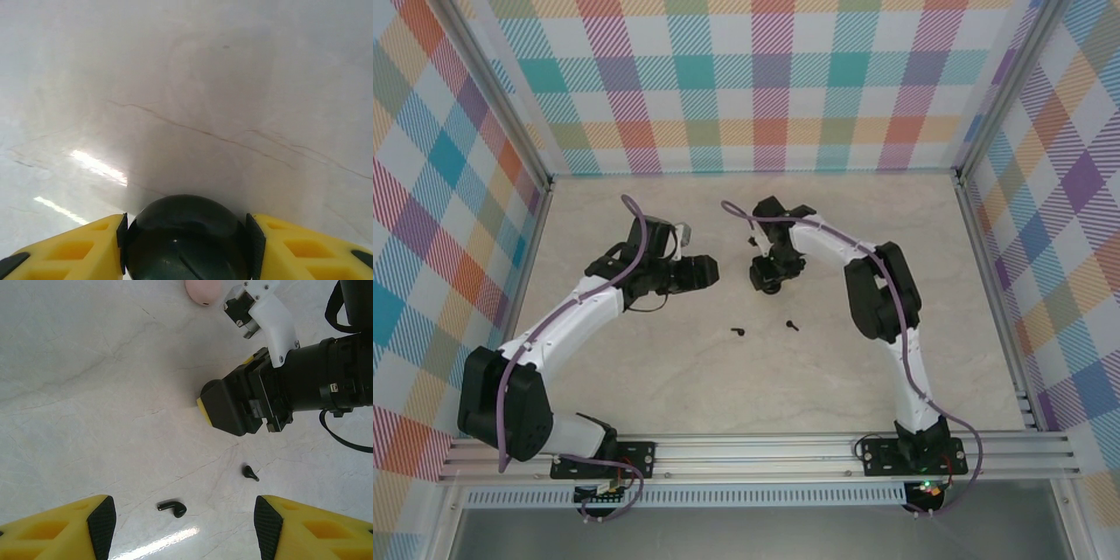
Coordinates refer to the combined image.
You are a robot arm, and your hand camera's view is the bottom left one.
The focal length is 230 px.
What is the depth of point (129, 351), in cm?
24.5
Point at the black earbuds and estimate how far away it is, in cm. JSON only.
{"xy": [179, 509], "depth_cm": 25.1}
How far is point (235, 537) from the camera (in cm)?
29.6
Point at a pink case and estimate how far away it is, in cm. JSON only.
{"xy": [202, 290], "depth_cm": 28.2}
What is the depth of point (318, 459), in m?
0.404
